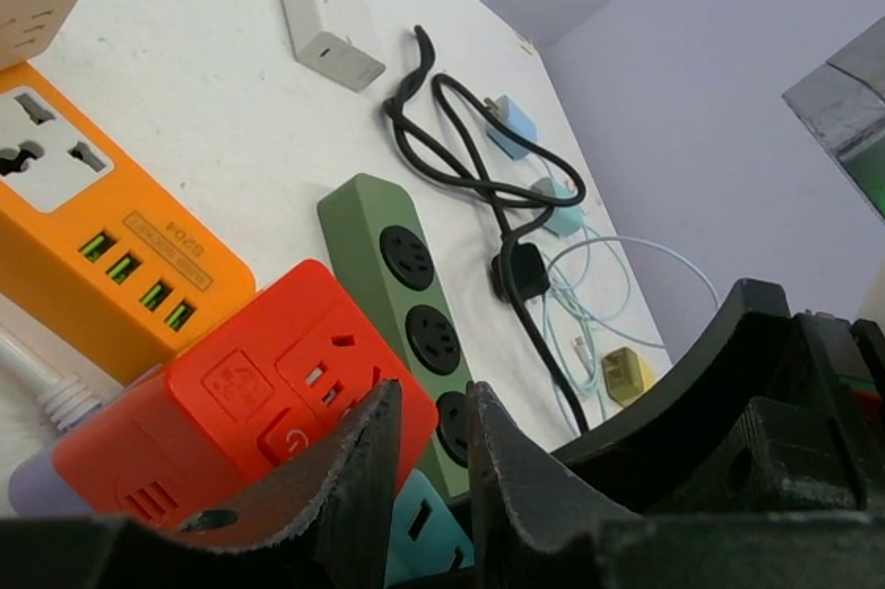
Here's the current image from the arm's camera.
Query: If this photo were flipped horizontally, which side would the red cube socket be on, right or left?
A: left
B: right
Result: B: right
Query: A person stands in front of the camera, facing it. Which of their hands, right or left, is farther from the red cube socket?
A: left
B: right
Result: A: left
Query: Which of the white adapter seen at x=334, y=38 or the red cube socket survives longer if the picture is cropped upward from its bottom?
A: the red cube socket
B: the white adapter
Result: B: the white adapter
Query: In image coordinates where y increases downward, which object has the smaller y value: the red cube socket or the white adapter?
A: the red cube socket
B: the white adapter
Result: B: the white adapter
Query: If someone wrongly assumed the red cube socket and the white adapter were equally far from the camera, would they underestimate or overestimate how big the white adapter is compared with the red cube socket?
A: underestimate
B: overestimate
Result: A: underestimate
